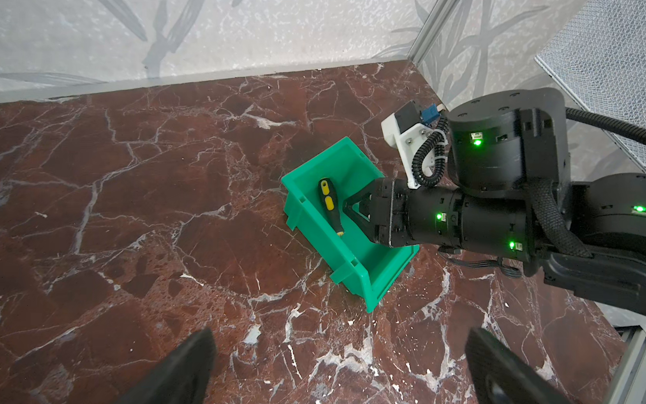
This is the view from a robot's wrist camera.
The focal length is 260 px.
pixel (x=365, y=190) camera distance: 11.9 inches
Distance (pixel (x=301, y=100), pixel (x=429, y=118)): 11.0 inches
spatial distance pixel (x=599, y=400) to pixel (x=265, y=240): 22.0 inches
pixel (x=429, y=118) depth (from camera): 10.3 inches
